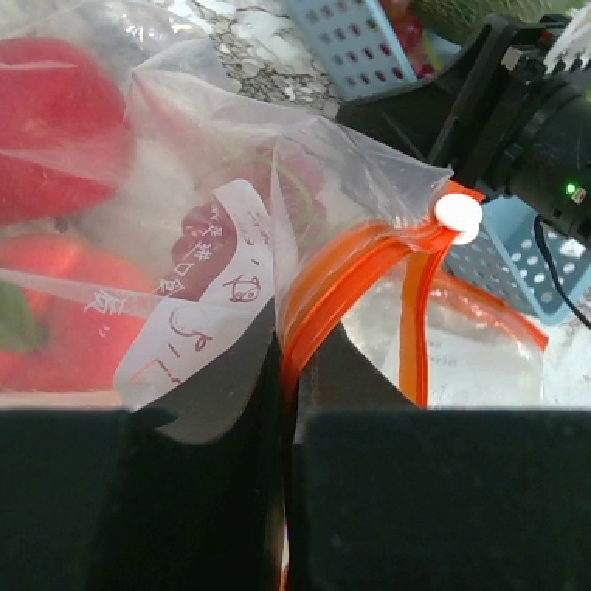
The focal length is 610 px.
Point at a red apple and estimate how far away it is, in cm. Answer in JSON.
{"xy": [28, 137], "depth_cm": 24.1}
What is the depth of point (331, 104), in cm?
39.4
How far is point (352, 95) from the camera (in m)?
0.384
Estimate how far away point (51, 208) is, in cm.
24.9
